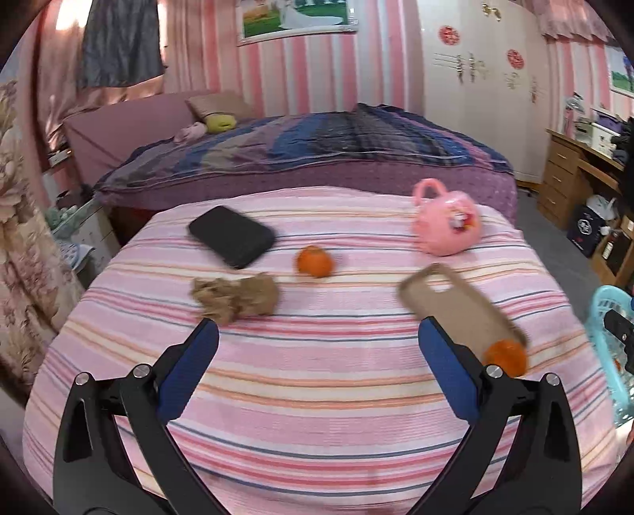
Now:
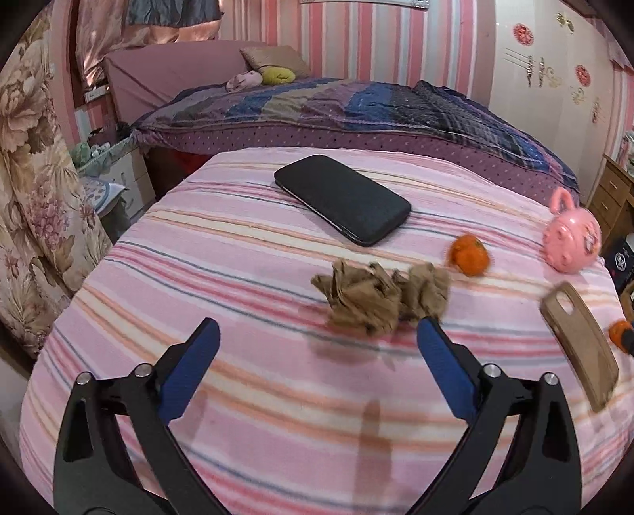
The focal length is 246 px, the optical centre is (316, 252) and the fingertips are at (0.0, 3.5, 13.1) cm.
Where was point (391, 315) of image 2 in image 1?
[225, 308]
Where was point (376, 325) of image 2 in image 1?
[216, 315]
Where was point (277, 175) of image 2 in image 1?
[190, 227]
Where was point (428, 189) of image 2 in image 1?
[300, 215]
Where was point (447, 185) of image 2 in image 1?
[319, 207]
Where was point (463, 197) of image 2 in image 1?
[332, 214]
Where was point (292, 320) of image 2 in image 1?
[183, 320]
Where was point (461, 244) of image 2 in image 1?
[302, 254]
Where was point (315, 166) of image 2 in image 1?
[213, 216]
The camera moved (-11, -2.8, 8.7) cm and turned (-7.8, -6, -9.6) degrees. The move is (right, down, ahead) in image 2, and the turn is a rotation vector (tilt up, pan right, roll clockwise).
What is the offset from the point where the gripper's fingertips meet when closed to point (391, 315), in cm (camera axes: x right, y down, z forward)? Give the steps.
Match in image 1: (225, 308)
Lens distortion: too large to triangulate
Estimated depth ≈ 13.7 cm
Right of the camera ≈ 4.4 cm
Down from the camera ≈ 3.7 cm
From the fingertips = (right, down, depth) - fingertips = (4.4, 3.7, 13.7) - (0.0, 3.5, 13.1) = (4.4, 0.2, 0.6) cm
Between the fingers? maybe
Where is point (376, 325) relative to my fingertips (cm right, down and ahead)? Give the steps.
Match in image 1: (216, 315)
Lens distortion: too large to triangulate
Estimated depth ≈ 13.6 cm
Right of the camera ≈ 3.5 cm
Down from the camera ≈ 4.3 cm
From the fingertips = (right, down, depth) - fingertips = (3.5, 4.3, 13.6) - (0.0, 3.5, 13.1) = (3.5, 0.8, 0.5) cm
Between the fingers? maybe
